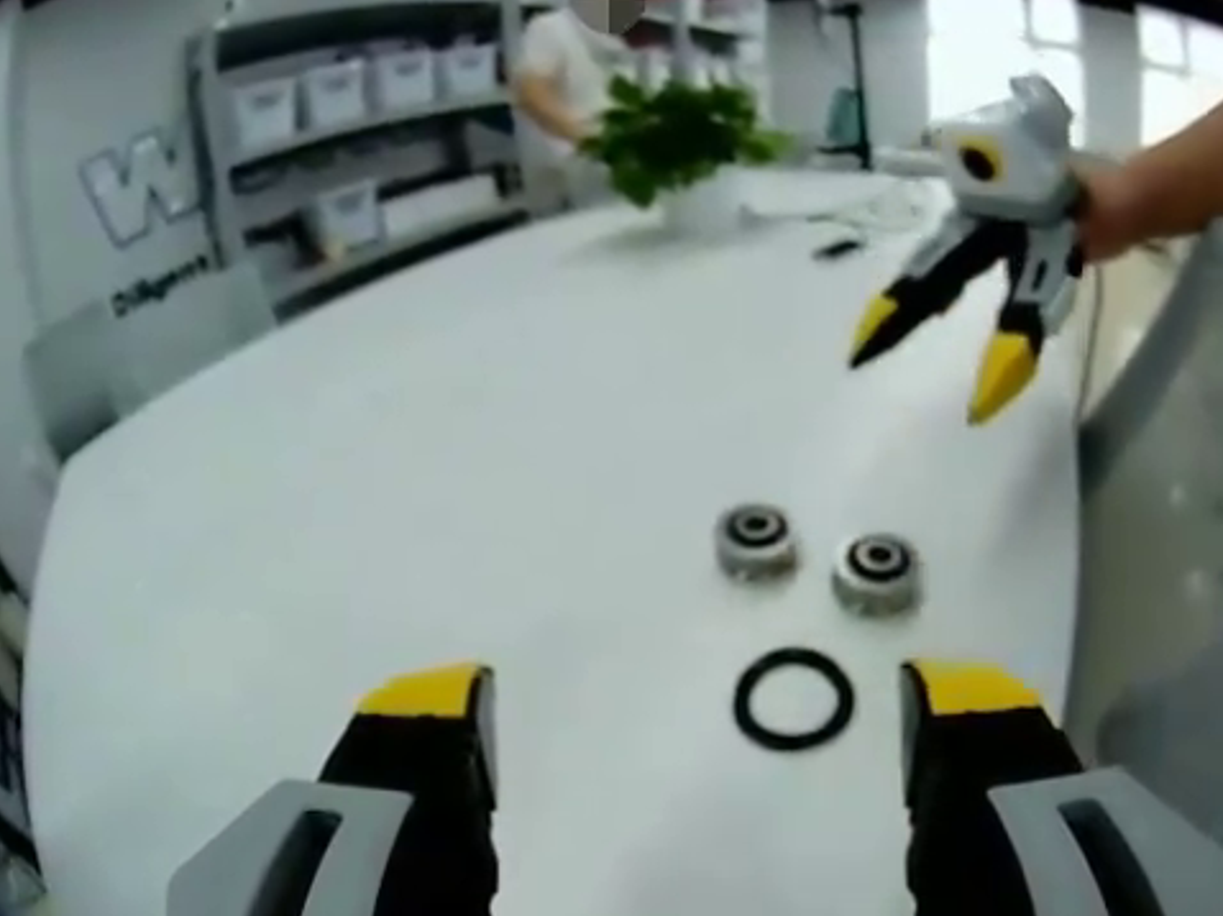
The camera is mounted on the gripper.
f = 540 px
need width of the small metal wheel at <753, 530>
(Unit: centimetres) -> 3.6
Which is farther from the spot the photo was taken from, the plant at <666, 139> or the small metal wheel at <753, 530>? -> plant
